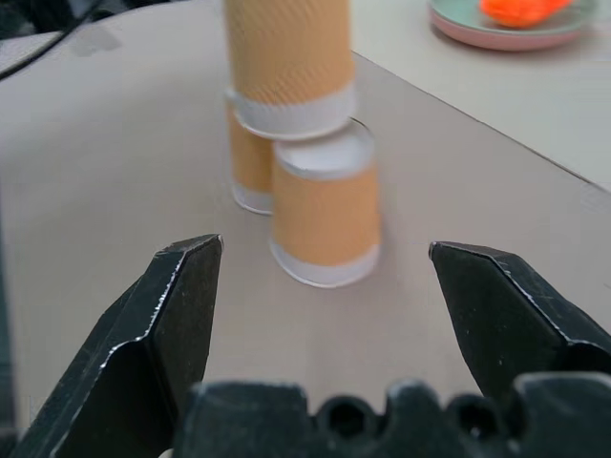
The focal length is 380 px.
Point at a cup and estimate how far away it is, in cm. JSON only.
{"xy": [289, 45], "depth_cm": 16.4}
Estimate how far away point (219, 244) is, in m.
0.101
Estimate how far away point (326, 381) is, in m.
0.191
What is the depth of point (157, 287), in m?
0.066
